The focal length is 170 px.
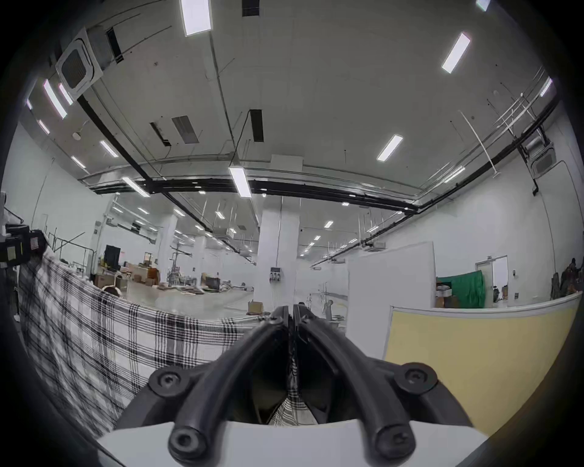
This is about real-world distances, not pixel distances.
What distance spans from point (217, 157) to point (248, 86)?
1874 millimetres

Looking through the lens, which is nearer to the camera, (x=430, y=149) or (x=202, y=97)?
(x=202, y=97)

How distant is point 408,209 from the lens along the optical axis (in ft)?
14.176

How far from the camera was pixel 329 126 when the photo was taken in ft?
12.845

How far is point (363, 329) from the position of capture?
4.384 feet

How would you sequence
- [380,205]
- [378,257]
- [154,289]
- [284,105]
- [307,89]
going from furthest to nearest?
[154,289]
[380,205]
[284,105]
[307,89]
[378,257]

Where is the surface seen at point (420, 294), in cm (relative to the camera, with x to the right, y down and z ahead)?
(83.3, 39.4, 87.9)

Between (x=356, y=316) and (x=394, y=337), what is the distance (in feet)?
2.818

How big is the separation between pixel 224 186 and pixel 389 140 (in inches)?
184.35

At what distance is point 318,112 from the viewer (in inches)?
138.61

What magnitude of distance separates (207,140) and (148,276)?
8976 millimetres

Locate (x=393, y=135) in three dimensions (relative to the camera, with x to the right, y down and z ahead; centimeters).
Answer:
(280.0, -272.8, 375.4)

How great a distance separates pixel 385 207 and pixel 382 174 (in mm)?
2061

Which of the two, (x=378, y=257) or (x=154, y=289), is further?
(x=154, y=289)

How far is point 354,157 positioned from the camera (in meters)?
4.924

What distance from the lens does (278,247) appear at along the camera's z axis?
433.7cm

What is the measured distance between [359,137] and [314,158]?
1601 millimetres

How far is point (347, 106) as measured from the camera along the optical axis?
3.243 m

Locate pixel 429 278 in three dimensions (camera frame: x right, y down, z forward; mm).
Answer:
(859, 279, 842)

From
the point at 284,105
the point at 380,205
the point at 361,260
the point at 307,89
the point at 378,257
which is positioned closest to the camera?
the point at 378,257

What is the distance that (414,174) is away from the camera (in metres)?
5.150

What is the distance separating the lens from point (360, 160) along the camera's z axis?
5036 millimetres

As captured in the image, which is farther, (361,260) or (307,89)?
(307,89)
